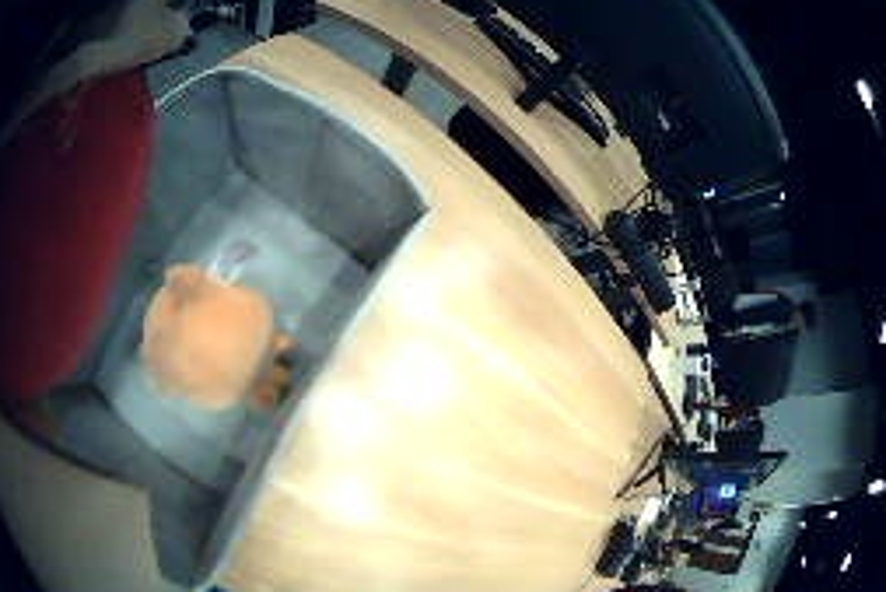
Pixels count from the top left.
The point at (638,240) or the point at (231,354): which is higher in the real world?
the point at (638,240)
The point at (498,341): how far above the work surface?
0.0 inches
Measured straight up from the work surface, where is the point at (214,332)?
2.7 inches
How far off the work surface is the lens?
12.1 inches
